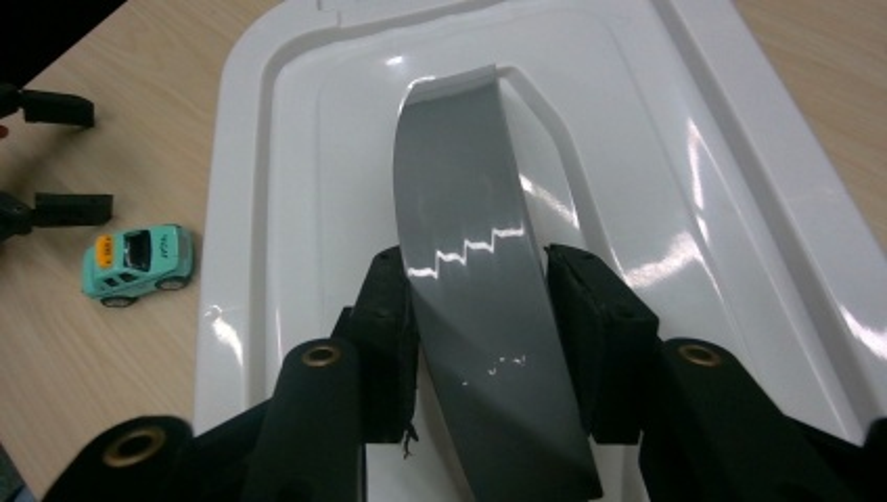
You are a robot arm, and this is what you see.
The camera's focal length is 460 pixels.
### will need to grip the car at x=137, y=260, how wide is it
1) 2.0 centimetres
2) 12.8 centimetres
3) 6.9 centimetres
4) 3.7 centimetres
4) 3.7 centimetres

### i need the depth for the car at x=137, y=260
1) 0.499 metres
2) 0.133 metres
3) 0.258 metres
3) 0.258 metres

